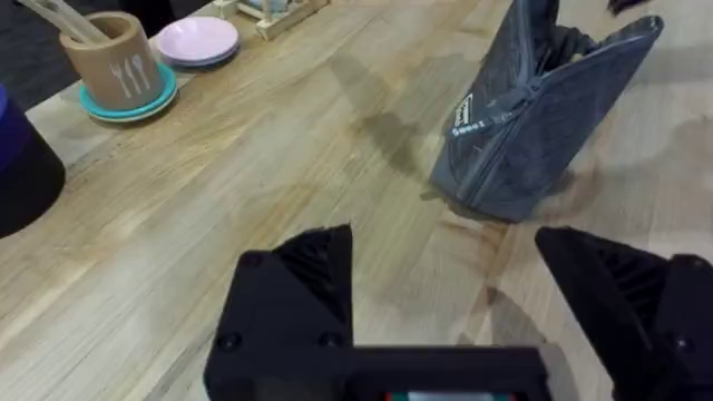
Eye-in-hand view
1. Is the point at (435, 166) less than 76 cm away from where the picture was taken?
Yes.
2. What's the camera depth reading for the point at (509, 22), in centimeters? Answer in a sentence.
Along the camera's viewing axis, the point at (509, 22) is 28.4 cm out.
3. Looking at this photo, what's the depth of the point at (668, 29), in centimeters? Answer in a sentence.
From the lens, the point at (668, 29) is about 47.3 cm away.
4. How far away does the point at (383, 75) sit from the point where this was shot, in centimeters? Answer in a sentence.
From the lens, the point at (383, 75) is about 40.4 cm away.
